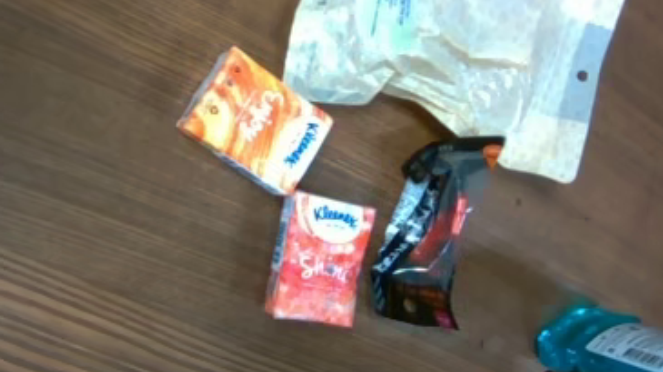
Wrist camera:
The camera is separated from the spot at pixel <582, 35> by 43.1 cm.
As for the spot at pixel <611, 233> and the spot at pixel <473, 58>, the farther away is the spot at pixel <611, 233>.
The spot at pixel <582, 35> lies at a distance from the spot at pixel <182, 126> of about 28.5 cm.
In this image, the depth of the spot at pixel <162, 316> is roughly 33.0 cm.
